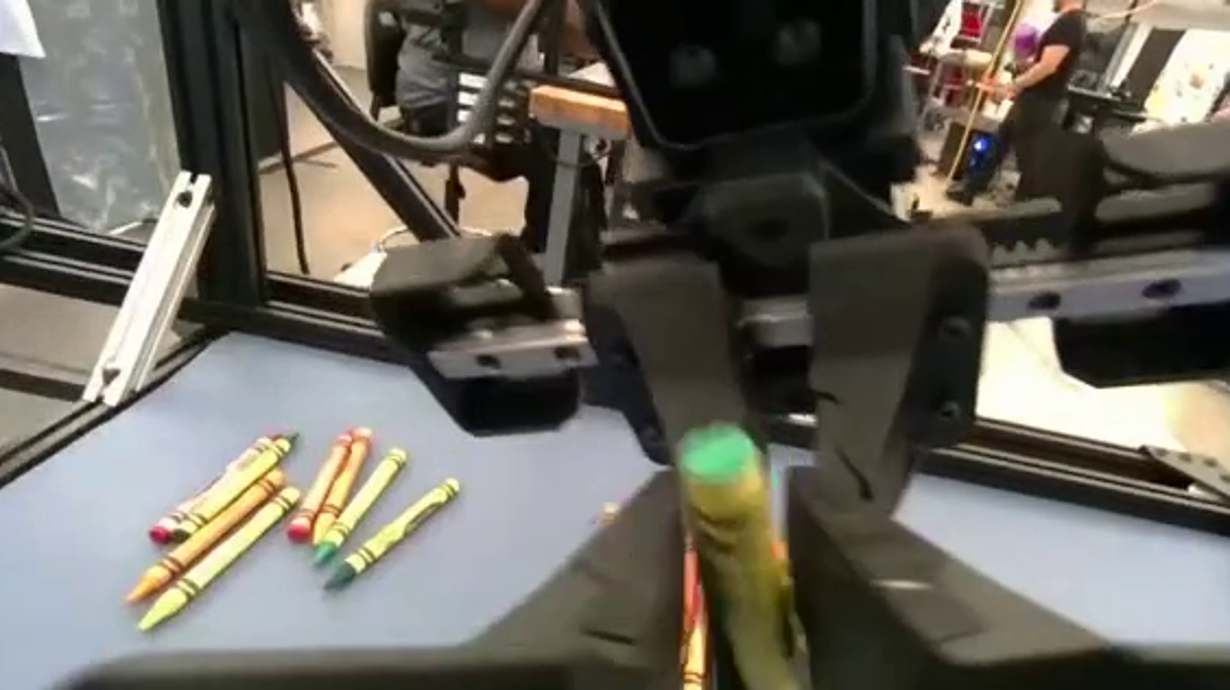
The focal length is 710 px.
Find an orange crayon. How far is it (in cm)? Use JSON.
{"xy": [188, 553], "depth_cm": 31.2}
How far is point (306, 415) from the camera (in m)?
0.425
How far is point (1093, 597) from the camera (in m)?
0.410
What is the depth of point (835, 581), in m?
0.082
